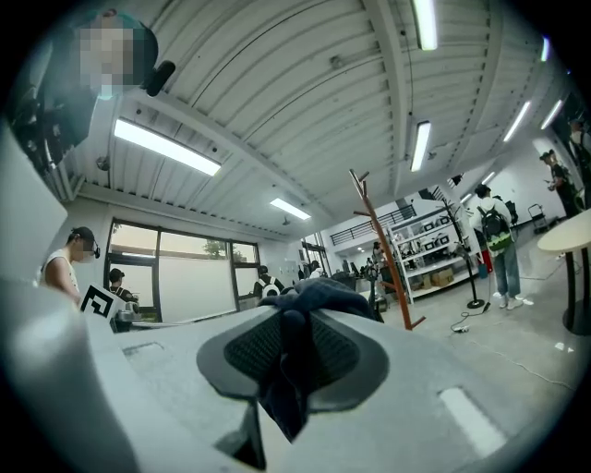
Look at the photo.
[request] please estimate depth for the coat rack at pixel x=388, y=254
Roughly is fine. Say it as you would aloud.
[reply] fifty-nine centimetres
[request] Which has the larger distance to the camera, the point at x=326, y=207 or the point at x=394, y=314?
[reply] the point at x=326, y=207
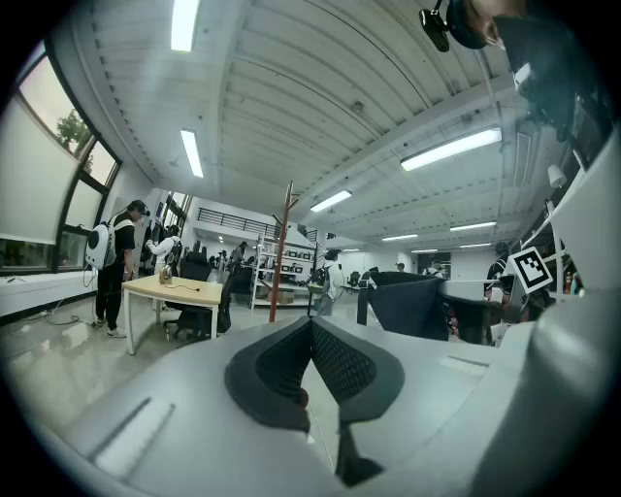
[request] please estimate depth for the point at x=263, y=316
Roughly is fine. Say it as you would aloud.
[reply] two hundred ninety centimetres
[request] Which has the larger distance to the camera, the point at x=275, y=205 or the point at x=405, y=182?
[reply] the point at x=275, y=205
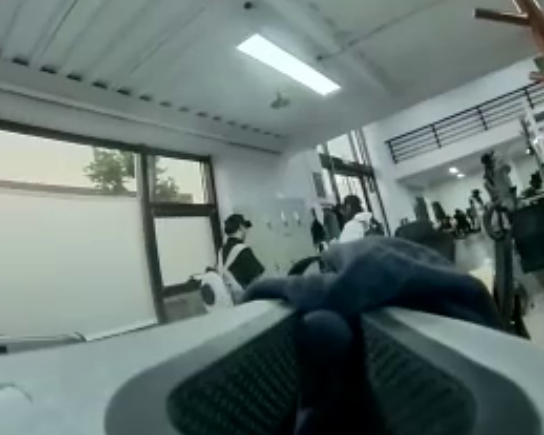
[request] please estimate depth for the point at x=530, y=120
Roughly is fine. Say it as you would aloud.
[reply] two hundred twenty-six centimetres
[request] Which has the larger distance to the camera, the point at x=108, y=194 or the point at x=242, y=127?
[reply] the point at x=242, y=127
